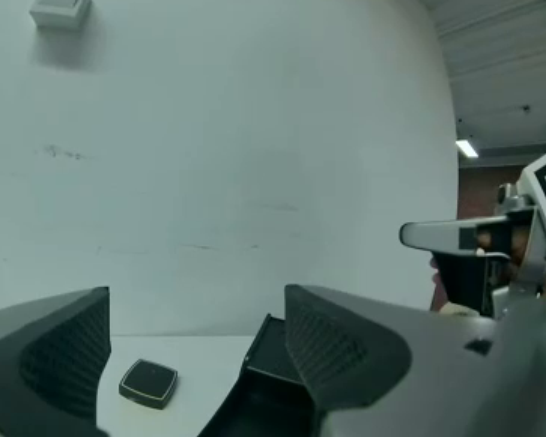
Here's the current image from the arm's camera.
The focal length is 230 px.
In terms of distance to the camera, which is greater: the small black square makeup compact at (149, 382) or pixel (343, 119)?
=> pixel (343, 119)
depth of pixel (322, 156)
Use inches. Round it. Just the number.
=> 22
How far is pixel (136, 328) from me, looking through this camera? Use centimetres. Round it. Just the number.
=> 35
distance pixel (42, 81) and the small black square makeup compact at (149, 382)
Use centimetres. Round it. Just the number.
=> 50
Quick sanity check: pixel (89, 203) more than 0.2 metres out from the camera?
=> Yes.
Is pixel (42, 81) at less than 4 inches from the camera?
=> No.
